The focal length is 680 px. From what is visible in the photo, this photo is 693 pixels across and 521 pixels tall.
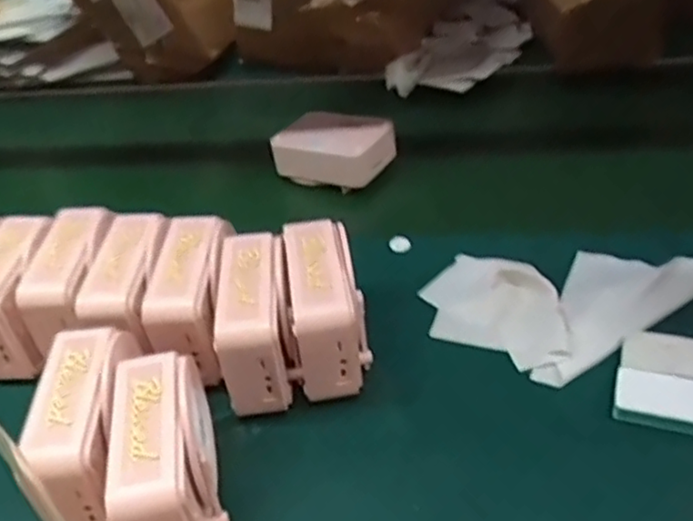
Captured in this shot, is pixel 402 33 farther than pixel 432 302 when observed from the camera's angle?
Yes

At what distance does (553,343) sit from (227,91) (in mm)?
714

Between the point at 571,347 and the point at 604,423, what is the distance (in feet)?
0.24

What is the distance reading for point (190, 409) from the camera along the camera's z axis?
45.2cm

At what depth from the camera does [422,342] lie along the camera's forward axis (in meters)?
0.58

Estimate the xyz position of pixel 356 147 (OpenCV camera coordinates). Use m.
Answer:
(0.011, -0.124, 0.743)

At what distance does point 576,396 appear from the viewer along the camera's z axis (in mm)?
518

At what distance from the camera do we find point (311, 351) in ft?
1.63

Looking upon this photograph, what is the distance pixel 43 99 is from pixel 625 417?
109.1cm

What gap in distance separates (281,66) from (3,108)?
0.56 m

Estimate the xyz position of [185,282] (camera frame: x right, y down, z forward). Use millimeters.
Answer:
(-125, 17, 528)

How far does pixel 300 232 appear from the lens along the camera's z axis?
22.04 inches

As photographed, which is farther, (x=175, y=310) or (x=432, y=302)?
(x=432, y=302)

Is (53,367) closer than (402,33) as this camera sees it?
Yes

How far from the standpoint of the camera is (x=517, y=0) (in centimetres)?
113.4

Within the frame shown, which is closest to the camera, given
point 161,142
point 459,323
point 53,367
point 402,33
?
point 53,367

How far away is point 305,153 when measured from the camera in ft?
2.57

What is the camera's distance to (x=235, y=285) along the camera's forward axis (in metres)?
0.52

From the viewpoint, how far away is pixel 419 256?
27.00 inches

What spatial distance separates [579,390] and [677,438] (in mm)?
76

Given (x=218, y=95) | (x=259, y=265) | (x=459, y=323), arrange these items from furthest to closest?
(x=218, y=95) > (x=459, y=323) > (x=259, y=265)

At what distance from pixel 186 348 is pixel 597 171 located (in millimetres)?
627

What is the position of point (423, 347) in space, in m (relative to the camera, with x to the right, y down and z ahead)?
(0.065, 0.074, 0.575)
